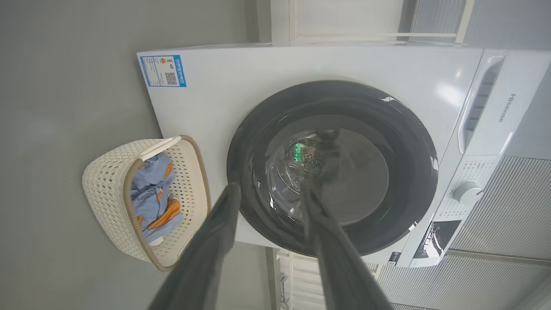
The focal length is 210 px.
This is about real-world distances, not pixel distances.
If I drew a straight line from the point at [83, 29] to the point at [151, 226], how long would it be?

about 42 centimeters

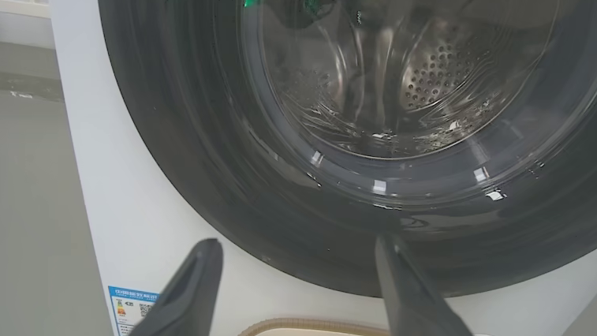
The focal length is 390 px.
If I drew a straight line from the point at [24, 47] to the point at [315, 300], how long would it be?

about 123 centimeters

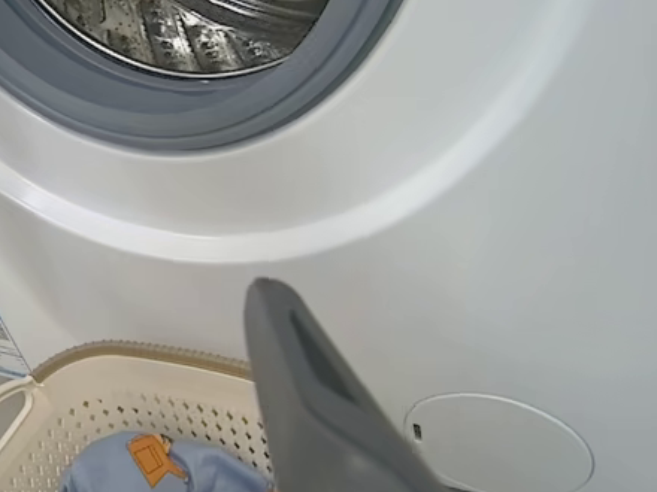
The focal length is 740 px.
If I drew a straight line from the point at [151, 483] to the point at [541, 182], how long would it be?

about 31 centimeters

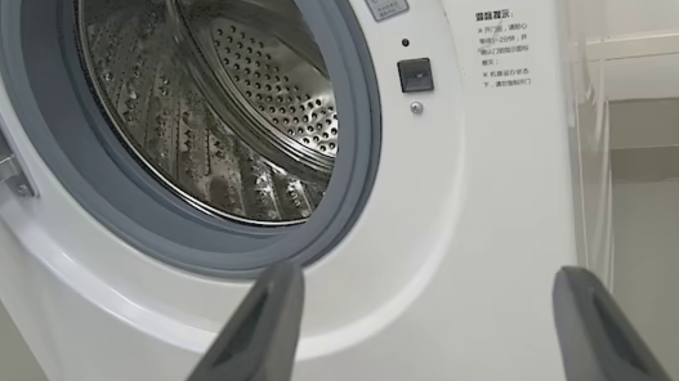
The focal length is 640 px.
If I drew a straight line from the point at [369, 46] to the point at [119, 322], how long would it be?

about 37 centimeters

